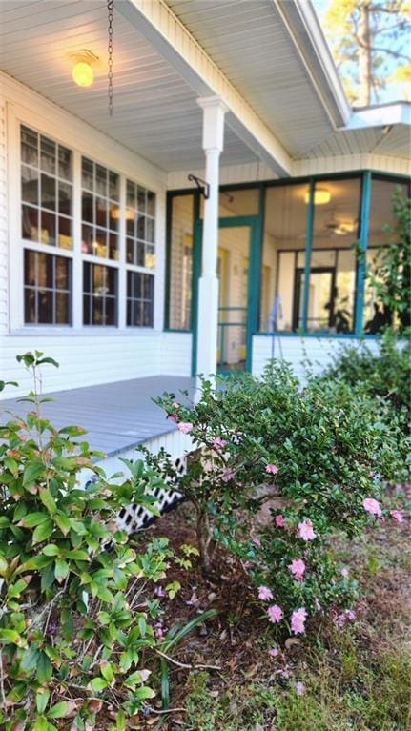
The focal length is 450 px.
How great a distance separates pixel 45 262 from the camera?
4512mm

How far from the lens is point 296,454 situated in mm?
1967

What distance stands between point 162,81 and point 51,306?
2.36 m

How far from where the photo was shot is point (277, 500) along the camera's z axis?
11.8 ft

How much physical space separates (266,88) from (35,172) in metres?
2.32

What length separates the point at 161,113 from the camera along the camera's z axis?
15.1 ft

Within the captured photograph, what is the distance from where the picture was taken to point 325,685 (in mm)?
1810

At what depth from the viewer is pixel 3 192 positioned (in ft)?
13.1

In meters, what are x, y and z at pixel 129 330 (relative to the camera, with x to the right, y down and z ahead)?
(-1.00, -0.46, 5.86)

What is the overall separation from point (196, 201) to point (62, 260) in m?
2.58

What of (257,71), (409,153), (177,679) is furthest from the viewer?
(409,153)

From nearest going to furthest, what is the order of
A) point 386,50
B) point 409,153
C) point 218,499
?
point 218,499
point 409,153
point 386,50

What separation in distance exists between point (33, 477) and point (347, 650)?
1634 millimetres

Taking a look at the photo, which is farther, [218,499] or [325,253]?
[325,253]

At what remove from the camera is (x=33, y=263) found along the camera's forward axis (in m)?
4.38

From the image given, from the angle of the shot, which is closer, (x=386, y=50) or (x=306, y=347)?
(x=306, y=347)

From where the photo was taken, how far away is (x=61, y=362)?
15.6 feet

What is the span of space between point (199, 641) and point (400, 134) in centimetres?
543

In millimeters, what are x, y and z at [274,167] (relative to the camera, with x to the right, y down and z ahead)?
(862, -2490, 5625)

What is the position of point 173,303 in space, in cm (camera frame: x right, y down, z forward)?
(-49, -93, 673)

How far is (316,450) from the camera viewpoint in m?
1.97

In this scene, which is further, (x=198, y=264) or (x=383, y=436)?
(x=198, y=264)

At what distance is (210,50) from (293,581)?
3.81m
